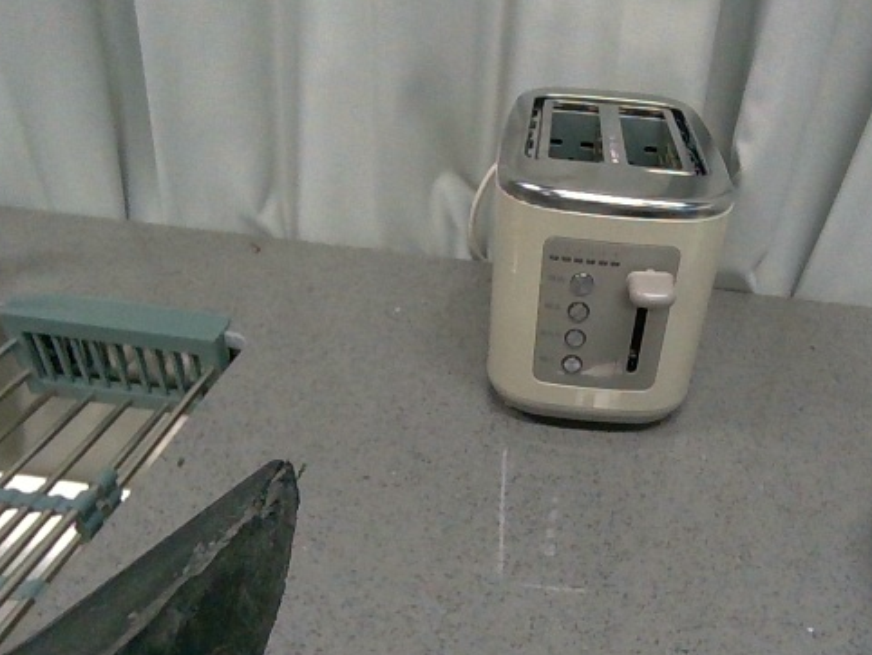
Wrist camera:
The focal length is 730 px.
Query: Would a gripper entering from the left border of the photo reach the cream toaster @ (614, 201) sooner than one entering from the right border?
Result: no
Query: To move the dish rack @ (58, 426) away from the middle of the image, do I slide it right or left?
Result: left
